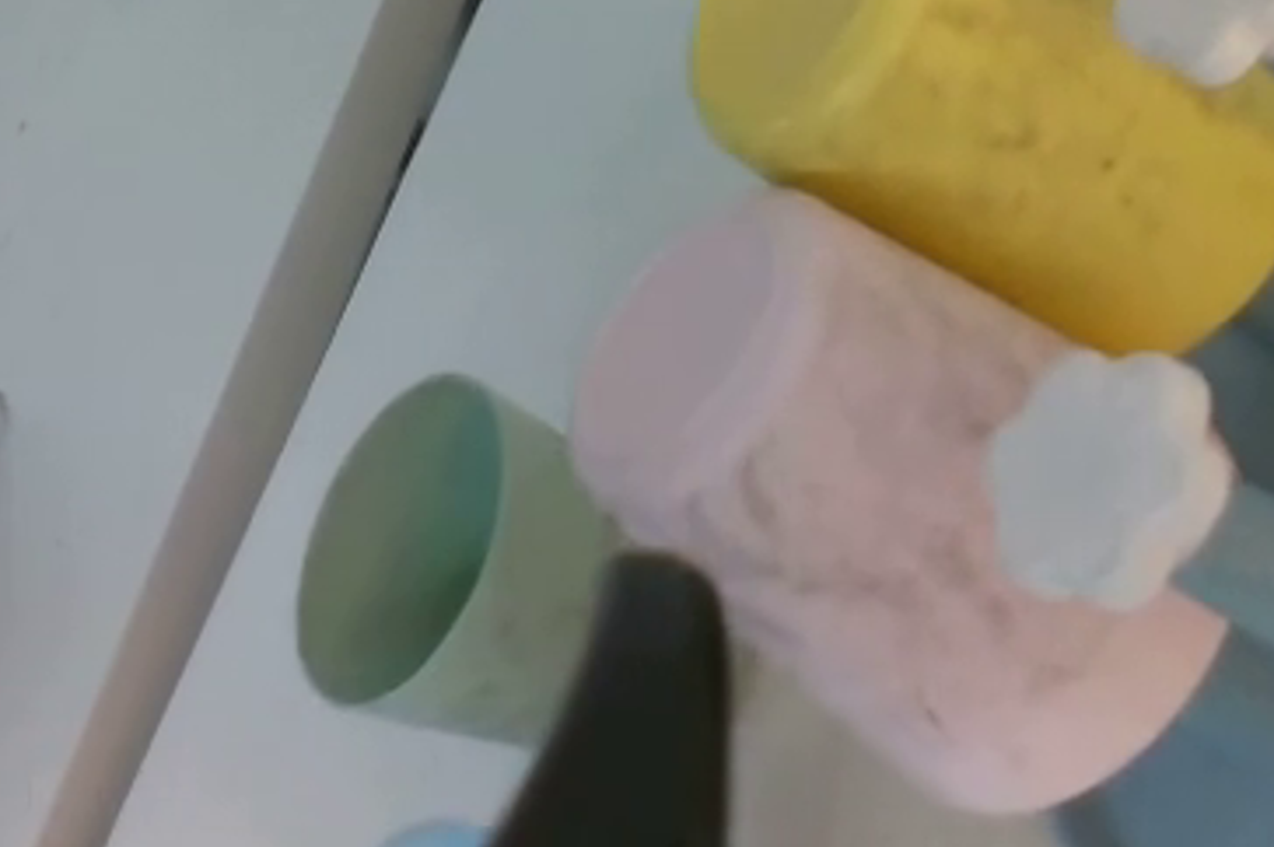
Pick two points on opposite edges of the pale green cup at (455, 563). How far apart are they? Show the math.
Physical size ≈ 7.2 cm
Edges: (411, 721), (501, 401)
Apparent size = √((501 − 411)² + (721 − 401)²) = 332 px
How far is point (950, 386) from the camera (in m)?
0.305
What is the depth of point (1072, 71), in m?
0.324
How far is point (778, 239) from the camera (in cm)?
31.4
